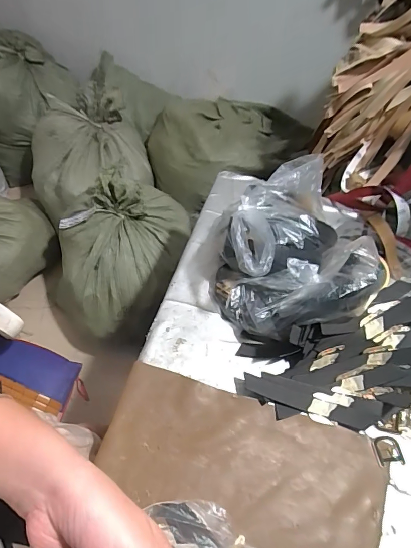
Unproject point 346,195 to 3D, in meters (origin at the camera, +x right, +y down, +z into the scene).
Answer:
(0.309, -0.165, 0.917)

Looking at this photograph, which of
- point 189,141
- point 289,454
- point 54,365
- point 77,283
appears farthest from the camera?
point 189,141

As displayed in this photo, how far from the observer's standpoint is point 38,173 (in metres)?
1.473

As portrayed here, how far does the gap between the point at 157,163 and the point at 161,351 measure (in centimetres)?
106.1

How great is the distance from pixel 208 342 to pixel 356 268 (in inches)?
10.94

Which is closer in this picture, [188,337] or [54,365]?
[188,337]

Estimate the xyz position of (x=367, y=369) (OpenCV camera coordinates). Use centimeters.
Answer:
(28.0, 17.4, 66.6)

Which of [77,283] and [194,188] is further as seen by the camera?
[194,188]

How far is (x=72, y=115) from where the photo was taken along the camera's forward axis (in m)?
1.413

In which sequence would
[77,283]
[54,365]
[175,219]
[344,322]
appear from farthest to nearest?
[175,219] > [77,283] > [54,365] > [344,322]

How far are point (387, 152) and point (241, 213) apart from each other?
45.2cm

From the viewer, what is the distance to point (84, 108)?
1.432 meters

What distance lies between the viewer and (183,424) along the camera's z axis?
23.42 inches

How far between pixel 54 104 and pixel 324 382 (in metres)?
1.396

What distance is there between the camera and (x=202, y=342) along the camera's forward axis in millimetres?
692

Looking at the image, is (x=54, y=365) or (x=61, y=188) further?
(x=61, y=188)

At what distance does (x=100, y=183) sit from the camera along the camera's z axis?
3.731 ft

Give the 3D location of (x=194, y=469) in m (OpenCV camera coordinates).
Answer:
(-0.018, 0.322, 0.559)

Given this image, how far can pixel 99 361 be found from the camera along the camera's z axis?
53.06 inches

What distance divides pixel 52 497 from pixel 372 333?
0.627m

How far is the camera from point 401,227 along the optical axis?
0.816 m

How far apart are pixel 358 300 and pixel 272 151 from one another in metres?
1.035

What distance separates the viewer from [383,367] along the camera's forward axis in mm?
655
